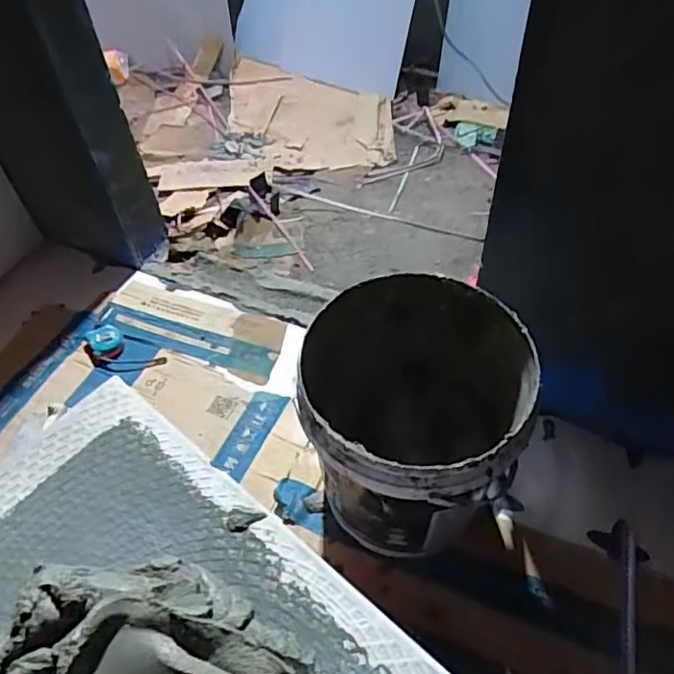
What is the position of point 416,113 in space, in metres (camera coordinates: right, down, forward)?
(0.233, -0.657, 1.725)

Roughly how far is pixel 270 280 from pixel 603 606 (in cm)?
89.8

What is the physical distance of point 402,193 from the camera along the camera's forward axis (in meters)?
1.547

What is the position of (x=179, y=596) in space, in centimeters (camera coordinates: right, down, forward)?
(-15.2, 25.1, 56.9)

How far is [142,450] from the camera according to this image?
2.286 ft

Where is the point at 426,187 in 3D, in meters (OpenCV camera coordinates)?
(0.229, -0.385, 1.510)

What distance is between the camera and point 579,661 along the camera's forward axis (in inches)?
32.93

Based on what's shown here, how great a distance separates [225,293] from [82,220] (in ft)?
1.163

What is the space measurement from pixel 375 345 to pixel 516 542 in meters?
0.402

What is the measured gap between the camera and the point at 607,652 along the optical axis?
838 millimetres

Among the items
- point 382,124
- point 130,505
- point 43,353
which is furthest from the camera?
point 382,124

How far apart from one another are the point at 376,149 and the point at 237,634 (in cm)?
131.8

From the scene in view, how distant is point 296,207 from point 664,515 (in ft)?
3.453

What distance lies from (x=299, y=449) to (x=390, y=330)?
12.95 inches

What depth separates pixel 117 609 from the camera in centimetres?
55.5

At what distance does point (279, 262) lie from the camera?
1384 mm

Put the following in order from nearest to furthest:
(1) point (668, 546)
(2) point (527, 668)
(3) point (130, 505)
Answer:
(3) point (130, 505)
(2) point (527, 668)
(1) point (668, 546)

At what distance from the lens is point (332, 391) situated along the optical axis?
3.071 ft

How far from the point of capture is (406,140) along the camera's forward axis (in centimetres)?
173.4

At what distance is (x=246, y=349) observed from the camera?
122.1cm

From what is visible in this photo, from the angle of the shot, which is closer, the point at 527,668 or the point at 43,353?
the point at 527,668

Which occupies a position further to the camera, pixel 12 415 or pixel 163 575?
pixel 12 415

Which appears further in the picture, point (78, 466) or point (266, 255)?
point (266, 255)
